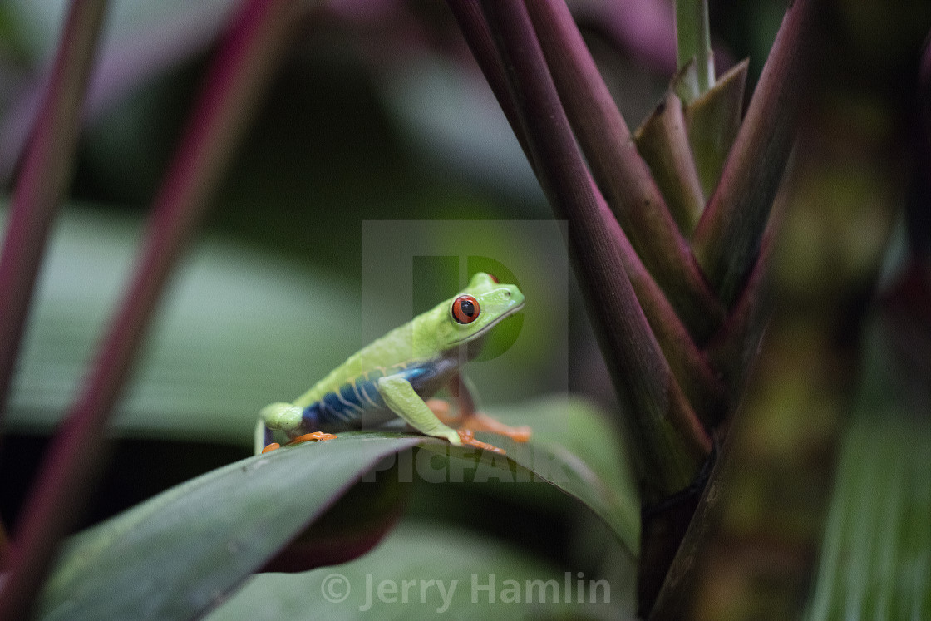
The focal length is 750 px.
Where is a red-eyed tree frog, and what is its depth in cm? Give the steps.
Pixel: (406, 377)
Opposite edges: (257, 449), (524, 303)
Size in the image = √((524 − 257)² + (449 − 303)²) = 304 px
Real size ≈ 5.2 cm
Depth = focal length × real size ÷ size in the image = 750 × 5.2 ÷ 304 = 12.8 cm
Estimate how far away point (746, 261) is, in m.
0.083
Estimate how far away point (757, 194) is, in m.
0.079
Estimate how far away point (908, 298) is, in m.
0.115
